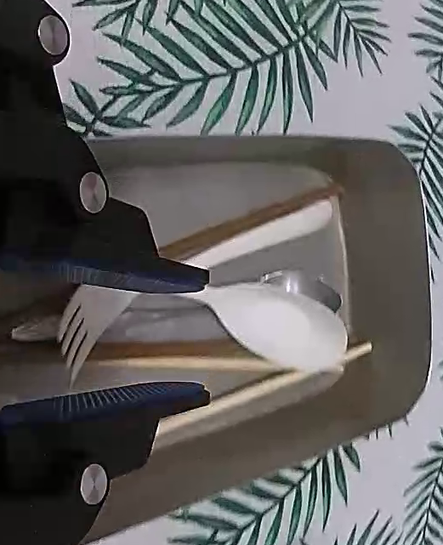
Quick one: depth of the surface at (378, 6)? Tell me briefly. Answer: That's 27.7 cm.
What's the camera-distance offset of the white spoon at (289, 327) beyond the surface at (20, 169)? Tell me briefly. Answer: Roughly 15.1 cm farther from the camera.
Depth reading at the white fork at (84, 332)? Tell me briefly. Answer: About 19.4 cm from the camera.
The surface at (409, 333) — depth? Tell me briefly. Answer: About 23.2 cm from the camera.
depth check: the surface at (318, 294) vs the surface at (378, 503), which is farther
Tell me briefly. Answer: The surface at (378, 503) lies farther out.
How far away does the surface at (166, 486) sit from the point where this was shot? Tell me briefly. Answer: The surface at (166, 486) sits about 18.1 cm away.
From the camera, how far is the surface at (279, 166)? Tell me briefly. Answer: About 24.3 cm from the camera.
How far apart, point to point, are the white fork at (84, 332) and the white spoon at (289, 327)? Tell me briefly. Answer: Somewhere around 8.7 cm.
